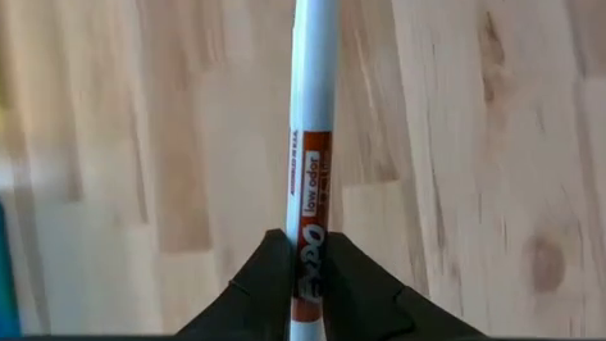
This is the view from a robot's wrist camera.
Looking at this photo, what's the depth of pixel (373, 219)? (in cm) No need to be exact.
26
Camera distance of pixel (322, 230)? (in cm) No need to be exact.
10
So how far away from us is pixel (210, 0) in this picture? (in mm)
270
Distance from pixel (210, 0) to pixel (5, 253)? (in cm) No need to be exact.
24
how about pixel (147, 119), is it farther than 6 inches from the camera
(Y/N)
Y
